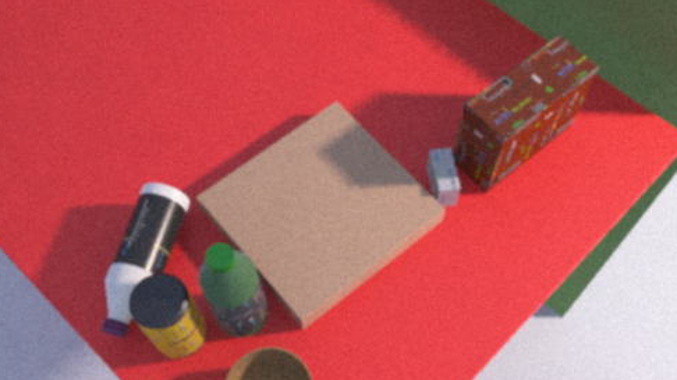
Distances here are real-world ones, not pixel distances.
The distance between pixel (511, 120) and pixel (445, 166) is 11.3 centimeters.
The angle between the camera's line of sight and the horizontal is 61 degrees.
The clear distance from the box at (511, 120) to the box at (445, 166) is 1.1 centimeters.
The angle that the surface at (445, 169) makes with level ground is 0 degrees.
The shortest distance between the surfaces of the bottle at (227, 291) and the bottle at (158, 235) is 7.3 centimeters.
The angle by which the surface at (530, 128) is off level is 89 degrees.
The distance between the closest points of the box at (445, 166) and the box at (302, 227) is 0.6 centimeters.
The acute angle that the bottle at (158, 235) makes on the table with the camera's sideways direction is 77 degrees.
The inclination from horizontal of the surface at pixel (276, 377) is 0 degrees.
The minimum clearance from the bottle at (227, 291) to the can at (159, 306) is 1.4 centimeters.
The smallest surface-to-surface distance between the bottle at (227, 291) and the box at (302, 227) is 1.3 centimeters.
